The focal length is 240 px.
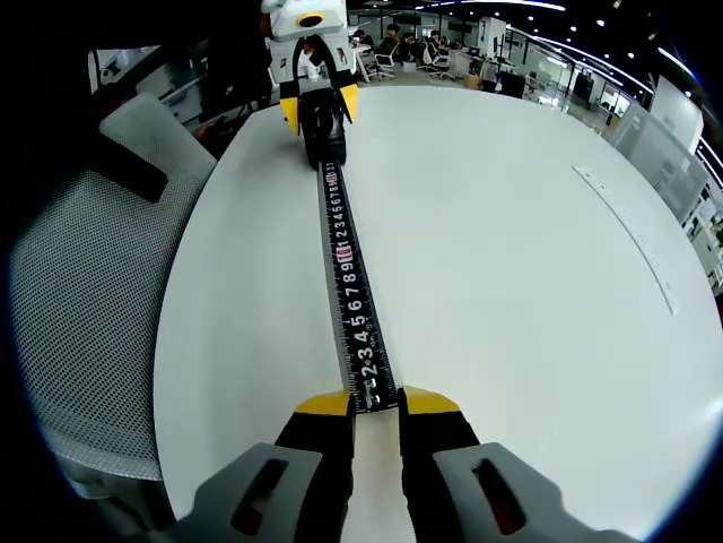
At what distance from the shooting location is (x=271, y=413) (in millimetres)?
121

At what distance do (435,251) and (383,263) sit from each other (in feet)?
0.14

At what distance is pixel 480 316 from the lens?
0.15 meters

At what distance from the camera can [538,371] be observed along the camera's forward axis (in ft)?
0.40

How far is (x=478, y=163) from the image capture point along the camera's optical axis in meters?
0.25

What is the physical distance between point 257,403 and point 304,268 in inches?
4.06

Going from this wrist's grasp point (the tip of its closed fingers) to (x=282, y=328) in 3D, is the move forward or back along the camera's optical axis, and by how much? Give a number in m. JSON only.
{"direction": "forward", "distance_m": 0.026}

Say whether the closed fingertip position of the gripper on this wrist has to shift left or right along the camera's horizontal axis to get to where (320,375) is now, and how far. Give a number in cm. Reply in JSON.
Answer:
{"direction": "left", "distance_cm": 3.4}

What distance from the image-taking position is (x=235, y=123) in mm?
757

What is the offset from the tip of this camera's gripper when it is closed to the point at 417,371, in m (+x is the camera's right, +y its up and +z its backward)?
(0.024, 0.006, -0.007)

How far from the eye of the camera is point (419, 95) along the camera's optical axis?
435mm

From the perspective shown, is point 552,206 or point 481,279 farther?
point 552,206

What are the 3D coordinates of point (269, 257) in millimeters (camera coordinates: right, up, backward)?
(-83, 17, -186)

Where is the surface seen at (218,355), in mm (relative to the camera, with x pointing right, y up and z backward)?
(-109, -56, -141)

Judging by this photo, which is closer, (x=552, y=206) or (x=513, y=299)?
(x=513, y=299)

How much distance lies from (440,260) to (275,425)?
0.527 feet

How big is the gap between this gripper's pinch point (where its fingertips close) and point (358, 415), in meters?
0.02

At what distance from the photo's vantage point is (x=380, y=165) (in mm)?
249

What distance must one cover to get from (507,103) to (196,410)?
0.86 meters

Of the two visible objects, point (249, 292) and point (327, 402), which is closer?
point (327, 402)

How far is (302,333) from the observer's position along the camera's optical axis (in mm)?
149

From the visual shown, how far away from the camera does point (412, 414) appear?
8.3cm

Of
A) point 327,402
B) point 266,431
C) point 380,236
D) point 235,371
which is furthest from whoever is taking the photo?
point 380,236

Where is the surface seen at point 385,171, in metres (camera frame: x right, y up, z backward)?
(0.017, 0.115, -0.242)

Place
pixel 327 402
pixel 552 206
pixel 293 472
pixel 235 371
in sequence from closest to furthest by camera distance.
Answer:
pixel 293 472, pixel 327 402, pixel 235 371, pixel 552 206

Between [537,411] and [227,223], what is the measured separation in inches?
12.30

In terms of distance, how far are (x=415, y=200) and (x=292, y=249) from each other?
119mm
